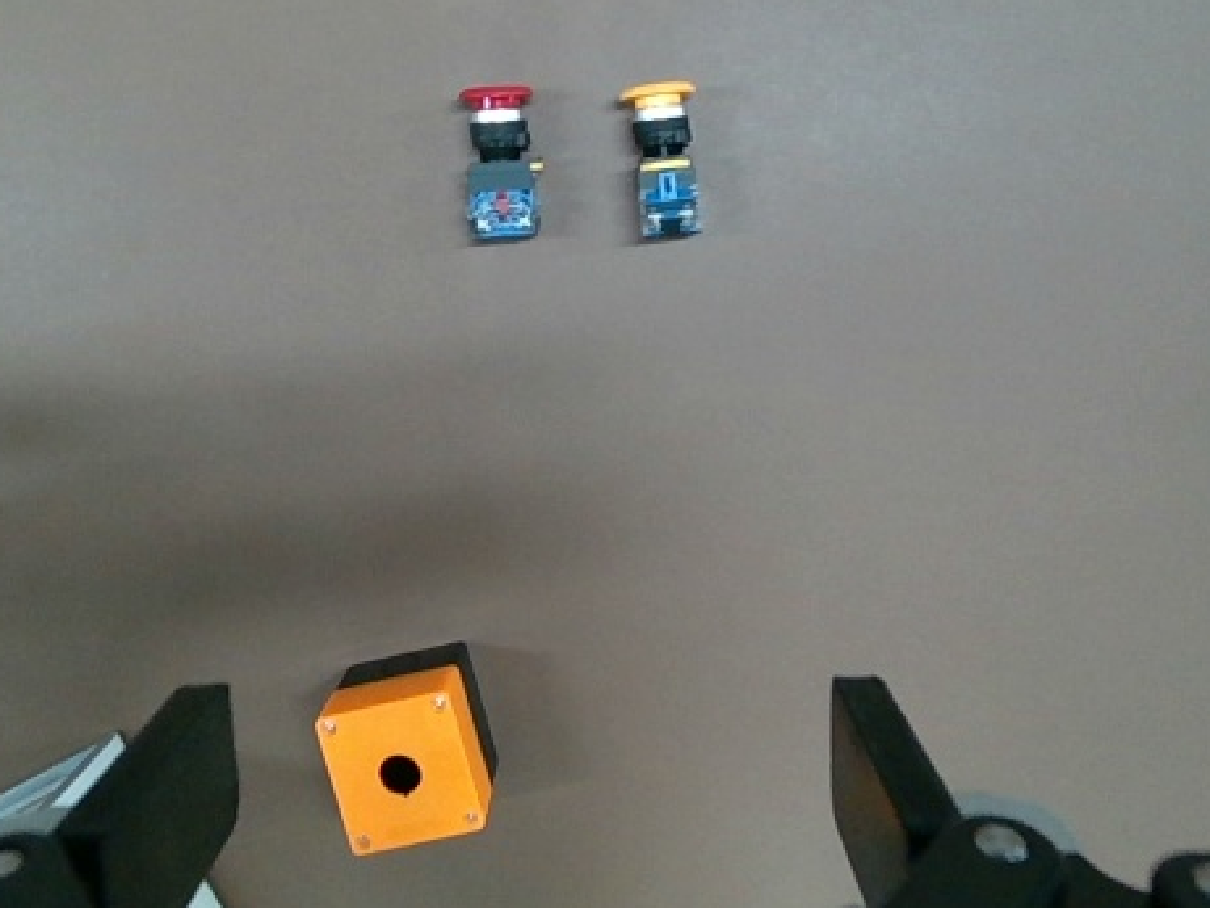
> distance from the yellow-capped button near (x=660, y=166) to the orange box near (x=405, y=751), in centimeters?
32.4 centimeters
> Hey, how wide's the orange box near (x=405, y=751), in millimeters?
79 millimeters
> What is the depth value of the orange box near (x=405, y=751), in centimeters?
51.6 centimeters
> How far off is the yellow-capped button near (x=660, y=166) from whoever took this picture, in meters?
0.506 meters
